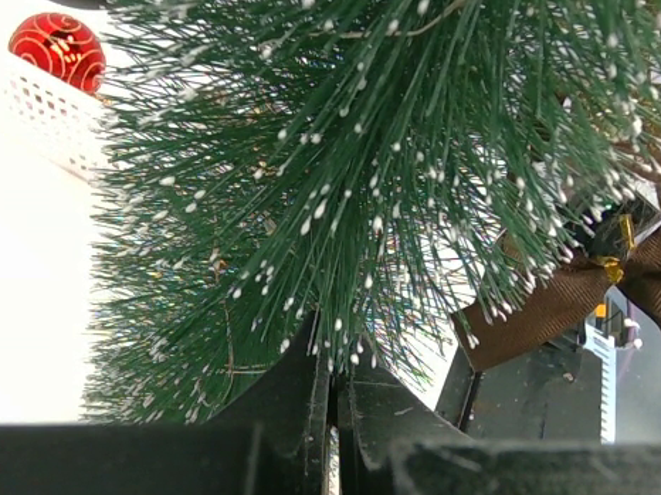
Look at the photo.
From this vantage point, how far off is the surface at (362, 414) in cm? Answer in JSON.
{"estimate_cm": 8.1}
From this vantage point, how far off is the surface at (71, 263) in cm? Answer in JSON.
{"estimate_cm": 40.1}
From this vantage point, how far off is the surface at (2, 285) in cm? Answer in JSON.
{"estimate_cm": 36.7}
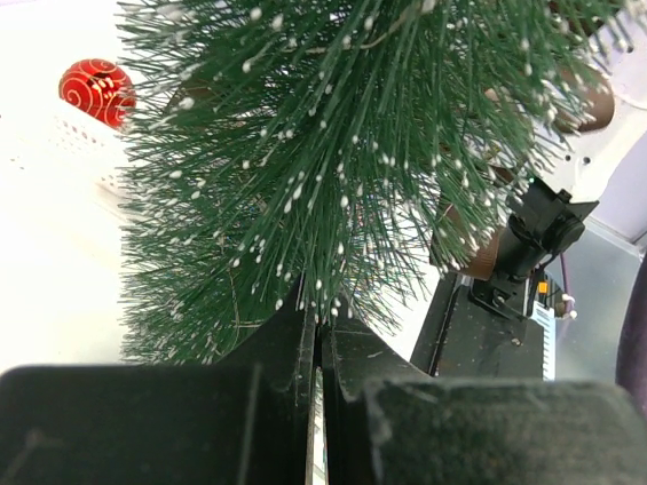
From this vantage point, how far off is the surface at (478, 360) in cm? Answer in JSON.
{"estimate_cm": 47.1}
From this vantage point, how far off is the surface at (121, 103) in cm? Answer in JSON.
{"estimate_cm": 47.5}
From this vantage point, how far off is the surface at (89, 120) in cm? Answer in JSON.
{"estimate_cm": 45.8}
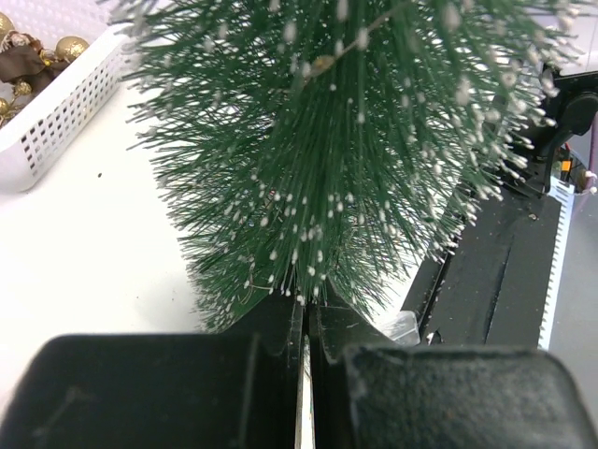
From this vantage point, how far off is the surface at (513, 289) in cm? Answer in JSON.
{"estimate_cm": 40.7}
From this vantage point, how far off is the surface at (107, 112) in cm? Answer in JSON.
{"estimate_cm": 41.7}
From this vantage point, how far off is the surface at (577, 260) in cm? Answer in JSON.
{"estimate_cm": 45.3}
